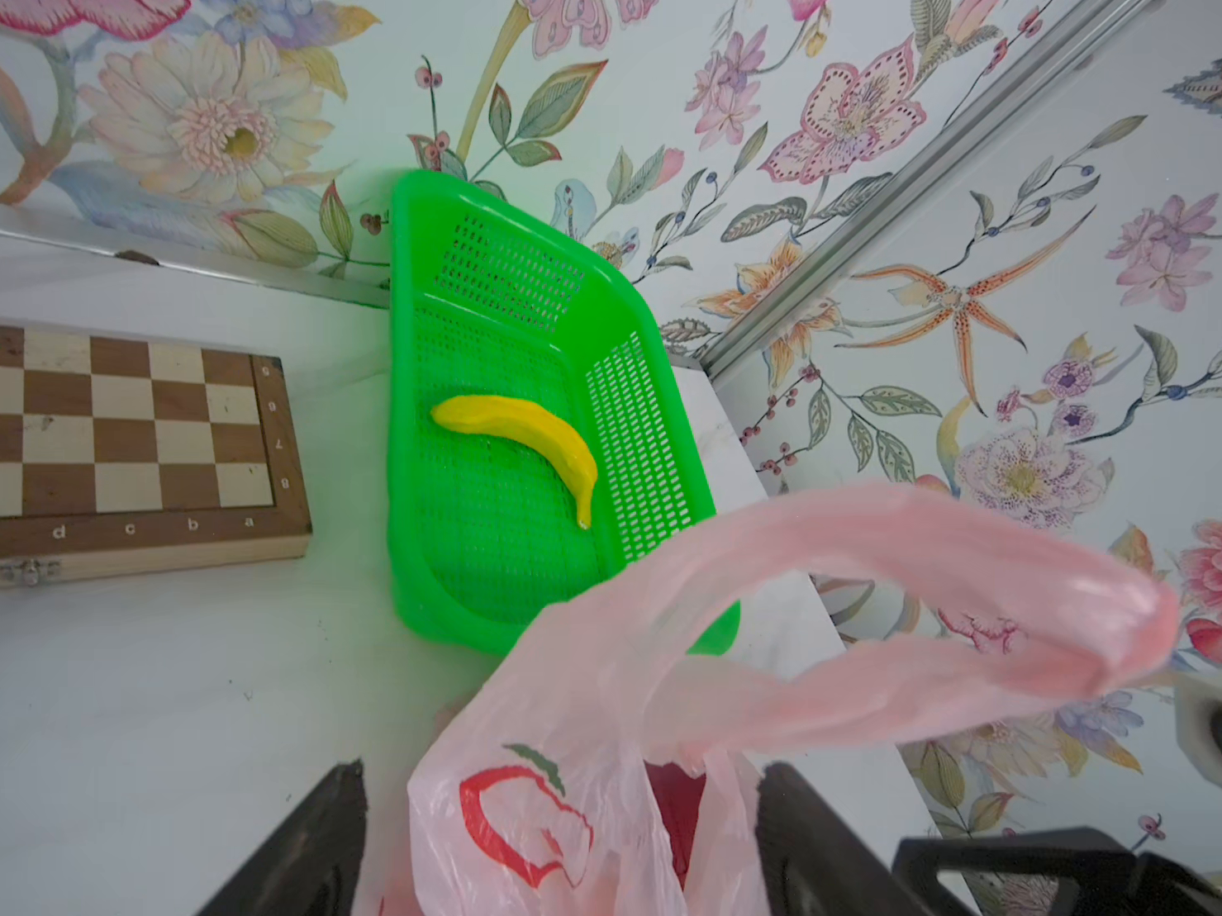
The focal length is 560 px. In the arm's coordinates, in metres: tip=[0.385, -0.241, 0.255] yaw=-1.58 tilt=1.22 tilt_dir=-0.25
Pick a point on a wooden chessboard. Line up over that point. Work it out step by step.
Wooden chessboard: pixel (26, 422)
Going straight down, the gripper lands at: (256, 909)
Error right in the image ≈ -0.163 m
Error up in the image ≈ 0.169 m
Image right, in the arm's axes = (cos(yaw), sin(yaw)) = (cos(-1.58), sin(-1.58)) = (-0.009, -1.000)
Image up, in the arm's axes = (-sin(yaw), cos(yaw)) = (1.000, -0.009)
Move = error right × image right + error up × image up = -0.163 × (-0.009, -1.000) + 0.169 × (1.000, -0.009) = (0.170, 0.161) m
Goal = tip + move = (0.385, -0.241) + (0.170, 0.161) = (0.555, -0.080) m
Length of the move = √(0.170² + 0.161²) = 0.234 m
Already lined up (within 0.02 m)? 0.234 ≥ 0.02, so no
